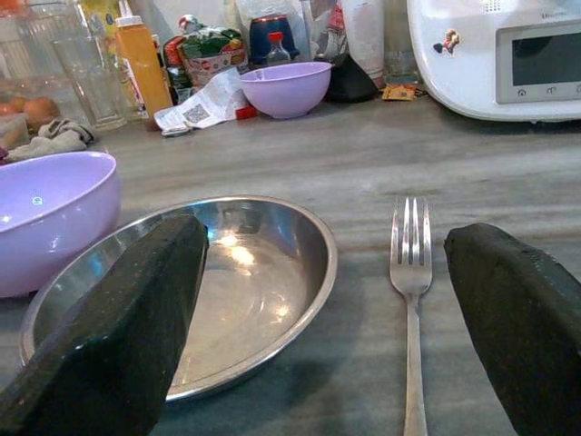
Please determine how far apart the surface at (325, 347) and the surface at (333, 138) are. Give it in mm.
310 millimetres

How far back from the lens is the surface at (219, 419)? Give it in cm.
15.2 centimetres

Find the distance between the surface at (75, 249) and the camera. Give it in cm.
22.4 centimetres

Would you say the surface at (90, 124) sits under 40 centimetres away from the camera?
No

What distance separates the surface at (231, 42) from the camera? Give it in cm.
59.1 centimetres

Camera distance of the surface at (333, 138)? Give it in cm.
44.3 centimetres

